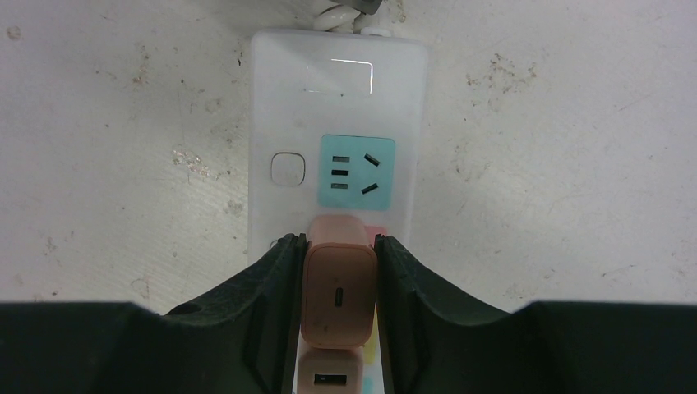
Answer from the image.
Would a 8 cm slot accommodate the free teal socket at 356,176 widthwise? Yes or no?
Yes
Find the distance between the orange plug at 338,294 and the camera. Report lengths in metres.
0.131 m
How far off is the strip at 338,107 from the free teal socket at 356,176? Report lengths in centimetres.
3.2 cm
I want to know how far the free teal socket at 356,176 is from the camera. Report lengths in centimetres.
16.6 cm
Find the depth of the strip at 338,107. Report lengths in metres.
0.159 m
